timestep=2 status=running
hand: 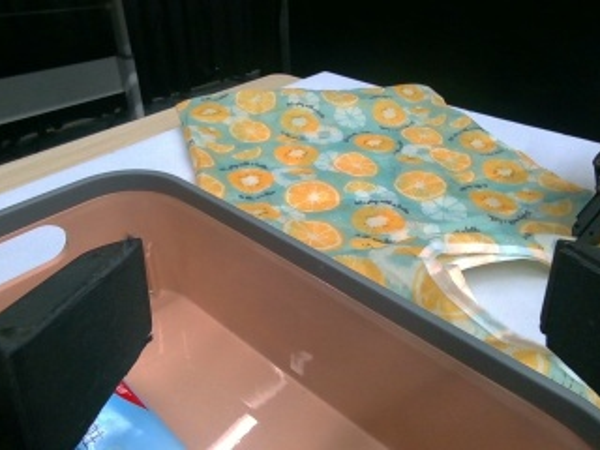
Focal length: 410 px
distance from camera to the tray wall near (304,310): 8 in
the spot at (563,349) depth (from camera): 3 in
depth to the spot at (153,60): 86 in
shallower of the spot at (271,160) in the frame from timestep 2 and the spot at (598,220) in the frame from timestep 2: the spot at (598,220) in the frame from timestep 2
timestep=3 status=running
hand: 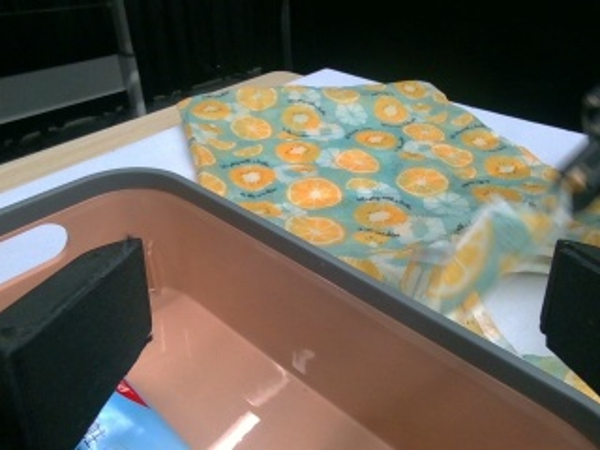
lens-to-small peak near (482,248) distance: 9 in
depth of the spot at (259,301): 9 in
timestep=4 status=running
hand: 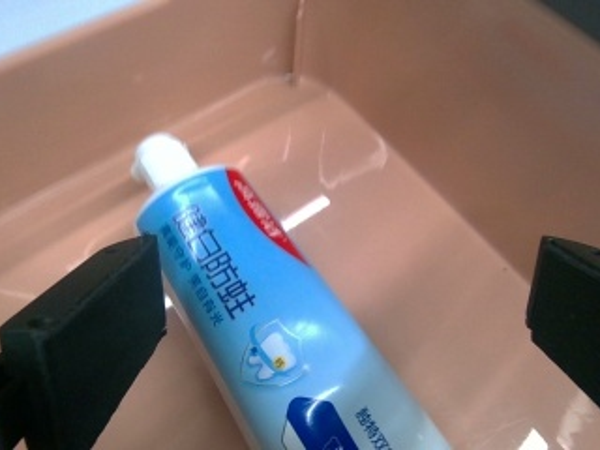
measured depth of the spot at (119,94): 6 in
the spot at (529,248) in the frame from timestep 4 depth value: 5 in
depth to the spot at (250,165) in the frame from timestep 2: 15 in
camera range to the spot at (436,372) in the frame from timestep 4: 5 in
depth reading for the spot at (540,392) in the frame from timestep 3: 5 in
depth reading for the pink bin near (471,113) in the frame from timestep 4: 5 in
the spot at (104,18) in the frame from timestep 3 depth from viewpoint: 71 in
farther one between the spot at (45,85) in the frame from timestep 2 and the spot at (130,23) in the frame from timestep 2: the spot at (130,23) in the frame from timestep 2
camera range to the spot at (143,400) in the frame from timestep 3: 8 in
